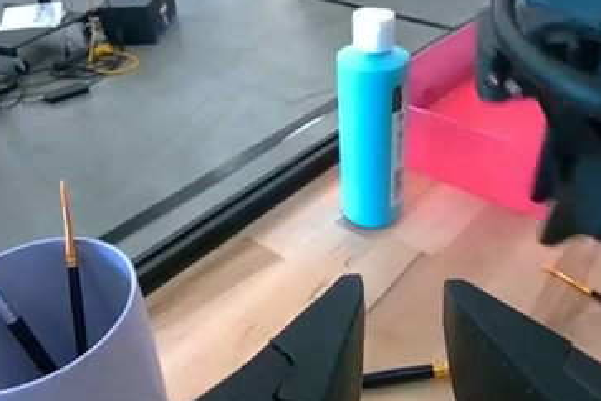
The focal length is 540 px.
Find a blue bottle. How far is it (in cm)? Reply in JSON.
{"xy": [371, 60], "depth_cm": 35.0}
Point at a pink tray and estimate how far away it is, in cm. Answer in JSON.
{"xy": [474, 140], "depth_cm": 42.5}
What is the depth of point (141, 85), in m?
2.56
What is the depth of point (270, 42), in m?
2.92
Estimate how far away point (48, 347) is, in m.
0.24
